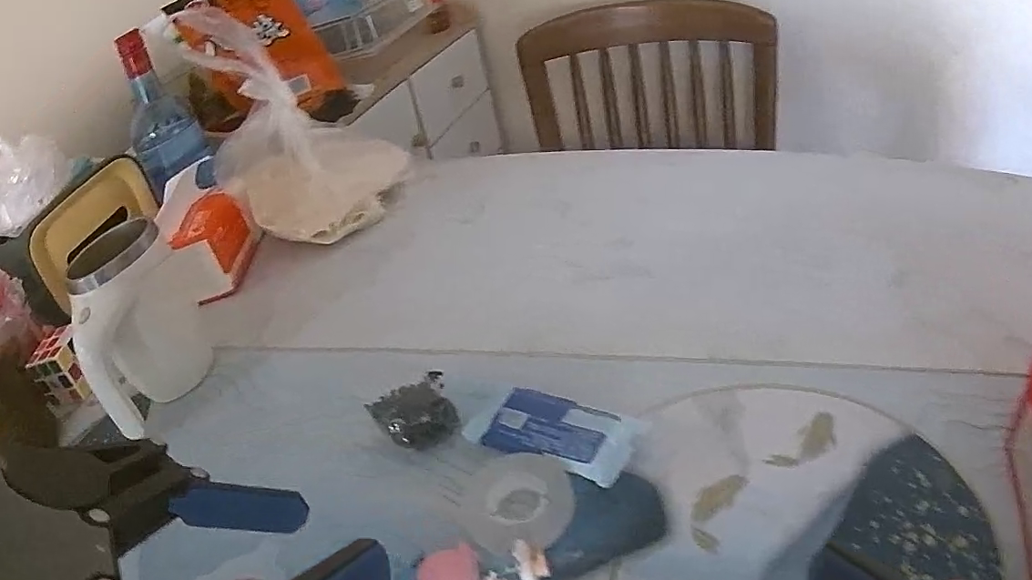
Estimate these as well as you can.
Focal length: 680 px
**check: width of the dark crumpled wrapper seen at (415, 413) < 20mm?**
No.

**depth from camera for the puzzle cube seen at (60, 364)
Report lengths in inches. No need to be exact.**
18

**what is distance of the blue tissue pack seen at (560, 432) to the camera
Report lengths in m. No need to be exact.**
0.37

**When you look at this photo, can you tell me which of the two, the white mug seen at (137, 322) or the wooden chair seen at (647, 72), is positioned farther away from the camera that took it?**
wooden chair

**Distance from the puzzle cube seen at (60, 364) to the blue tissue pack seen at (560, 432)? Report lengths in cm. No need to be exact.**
47

